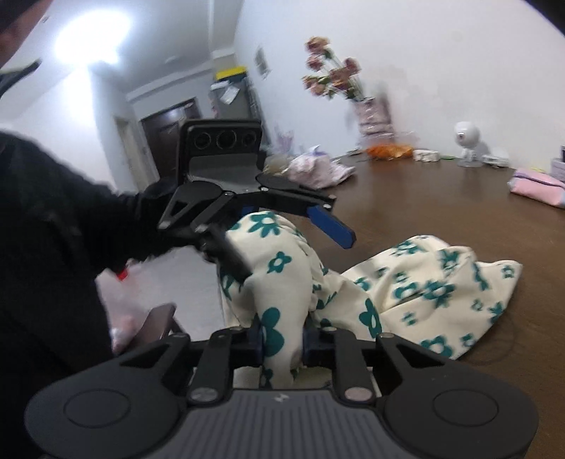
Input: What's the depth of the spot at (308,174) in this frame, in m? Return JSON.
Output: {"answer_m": 0.666}
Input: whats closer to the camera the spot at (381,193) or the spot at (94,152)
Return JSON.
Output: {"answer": "spot at (381,193)"}
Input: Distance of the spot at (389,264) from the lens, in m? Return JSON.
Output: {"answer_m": 0.246}
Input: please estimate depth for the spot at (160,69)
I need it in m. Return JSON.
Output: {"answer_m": 3.130}
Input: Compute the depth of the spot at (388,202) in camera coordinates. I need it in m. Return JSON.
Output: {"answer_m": 0.501}
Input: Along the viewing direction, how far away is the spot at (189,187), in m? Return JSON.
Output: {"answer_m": 0.235}
